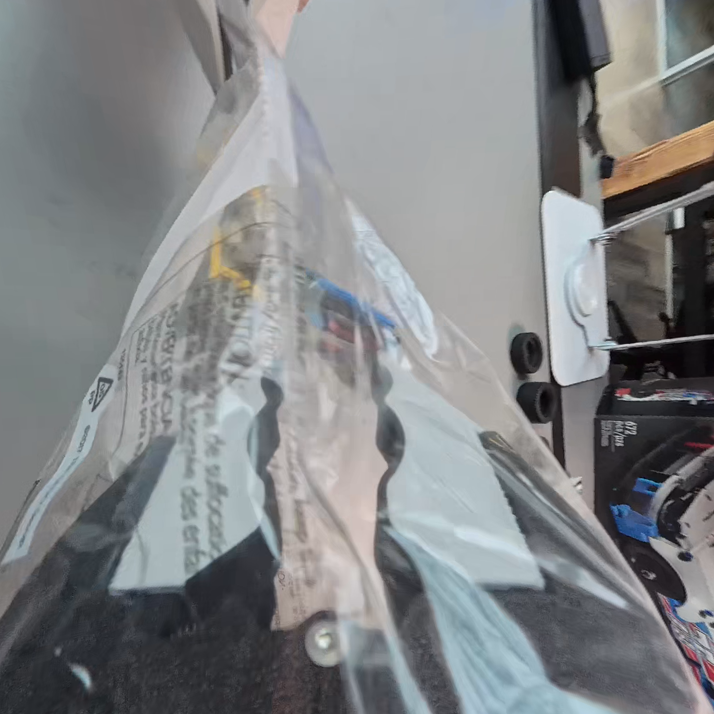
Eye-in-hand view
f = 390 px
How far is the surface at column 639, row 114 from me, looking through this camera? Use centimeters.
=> about 301.8 centimeters
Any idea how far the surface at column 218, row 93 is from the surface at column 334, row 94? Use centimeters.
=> about 17.9 centimeters
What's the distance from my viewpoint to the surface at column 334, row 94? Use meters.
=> about 0.287 meters
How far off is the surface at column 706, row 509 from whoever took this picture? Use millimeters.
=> about 442 millimeters
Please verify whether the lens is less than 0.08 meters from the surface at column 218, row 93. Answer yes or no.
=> no
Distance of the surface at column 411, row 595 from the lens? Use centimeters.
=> about 5.9 centimeters
